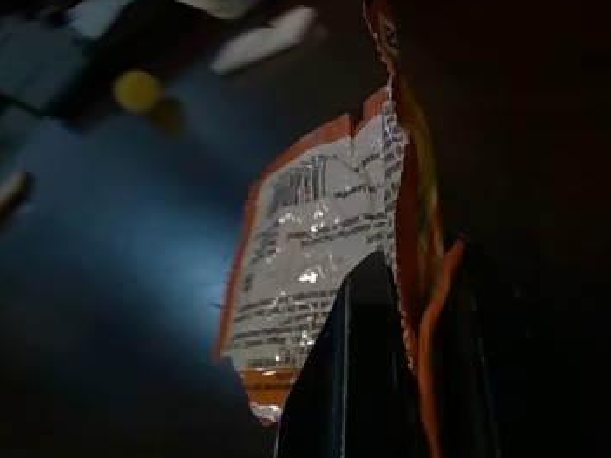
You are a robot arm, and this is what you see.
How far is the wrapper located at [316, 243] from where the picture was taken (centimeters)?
14 cm

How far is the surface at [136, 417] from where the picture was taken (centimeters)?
27 cm

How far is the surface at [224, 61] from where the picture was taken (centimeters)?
46 cm

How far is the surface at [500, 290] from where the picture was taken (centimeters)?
9 cm

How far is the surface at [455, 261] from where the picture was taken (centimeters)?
10 cm

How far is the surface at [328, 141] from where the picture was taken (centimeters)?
16 cm

